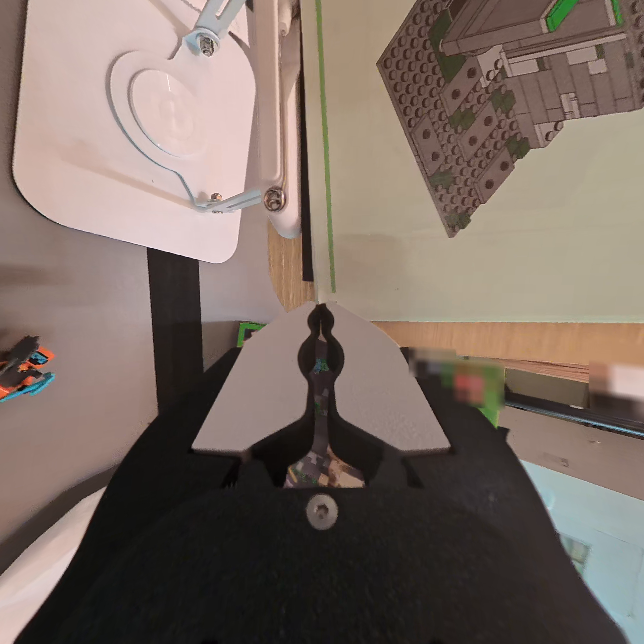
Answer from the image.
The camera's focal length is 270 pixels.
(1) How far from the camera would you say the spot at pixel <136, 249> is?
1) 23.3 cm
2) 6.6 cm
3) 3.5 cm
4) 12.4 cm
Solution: 1
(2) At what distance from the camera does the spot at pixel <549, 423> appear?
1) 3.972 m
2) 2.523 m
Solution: 1
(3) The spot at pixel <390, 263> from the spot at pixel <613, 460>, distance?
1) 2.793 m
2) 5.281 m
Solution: 2
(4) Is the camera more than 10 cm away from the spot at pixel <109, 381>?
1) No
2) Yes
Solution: 2
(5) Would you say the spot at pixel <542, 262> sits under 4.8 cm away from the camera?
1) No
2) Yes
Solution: 1
